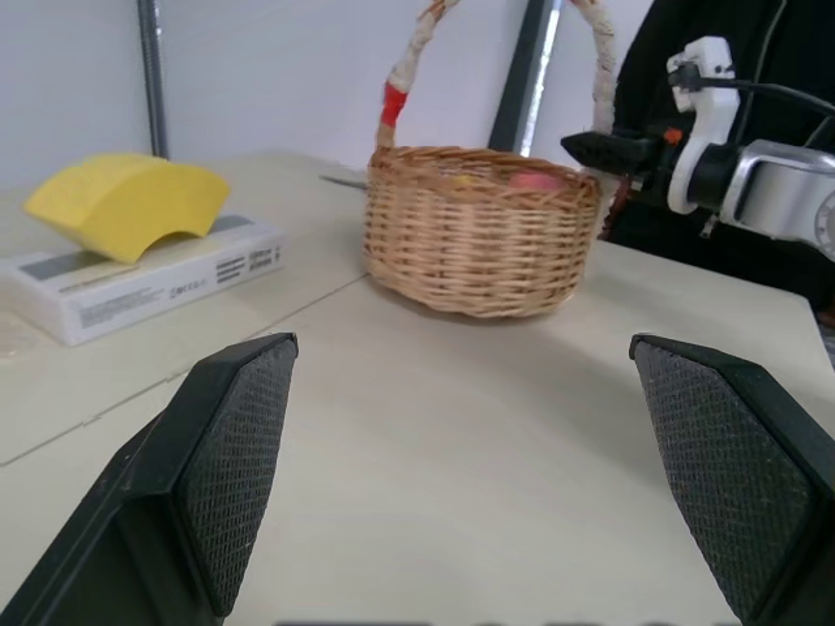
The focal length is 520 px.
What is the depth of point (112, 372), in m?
0.299
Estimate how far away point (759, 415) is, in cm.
6.8
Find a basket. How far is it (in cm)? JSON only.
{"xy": [478, 241], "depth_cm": 37.0}
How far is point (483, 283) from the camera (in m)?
0.382
